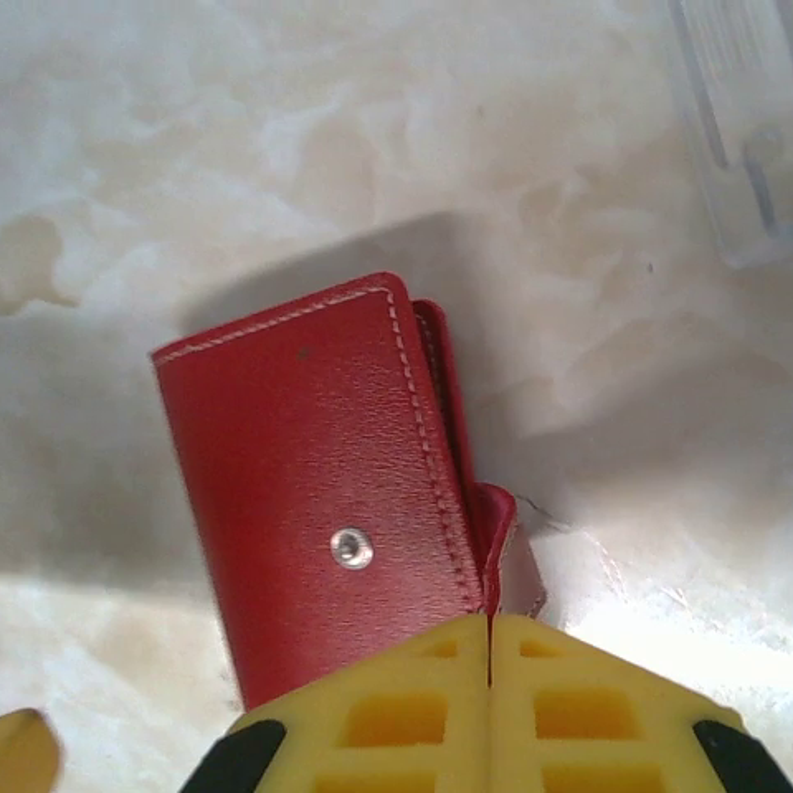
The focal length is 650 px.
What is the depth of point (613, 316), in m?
0.135
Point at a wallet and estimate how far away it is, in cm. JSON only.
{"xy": [349, 529], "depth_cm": 13.2}
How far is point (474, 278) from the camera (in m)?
0.143
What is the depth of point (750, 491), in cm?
13.1
